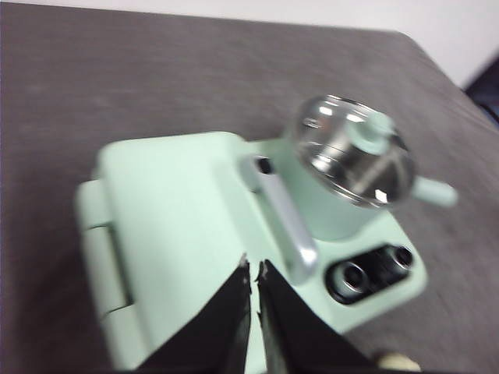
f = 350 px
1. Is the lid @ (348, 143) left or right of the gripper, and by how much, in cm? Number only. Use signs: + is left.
-10.5
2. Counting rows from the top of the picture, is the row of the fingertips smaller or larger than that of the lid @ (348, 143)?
larger
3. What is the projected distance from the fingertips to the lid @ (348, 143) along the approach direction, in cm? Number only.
28.7
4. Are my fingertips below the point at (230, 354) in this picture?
no
